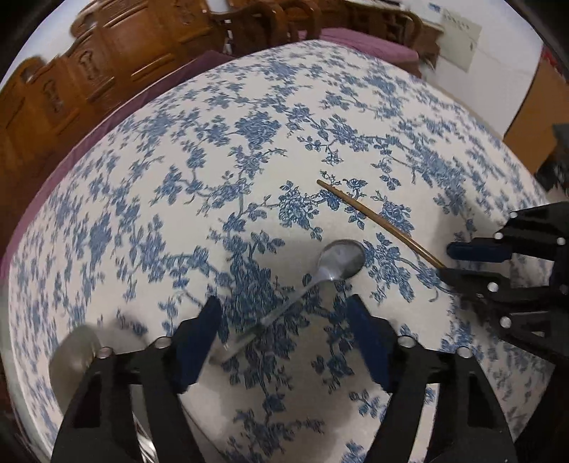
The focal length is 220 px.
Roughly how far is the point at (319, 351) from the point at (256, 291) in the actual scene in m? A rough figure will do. roughly 0.06 m
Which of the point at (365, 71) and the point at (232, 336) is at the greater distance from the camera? The point at (365, 71), I'd say.
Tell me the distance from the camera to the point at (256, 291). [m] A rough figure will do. Close to 0.16 m.
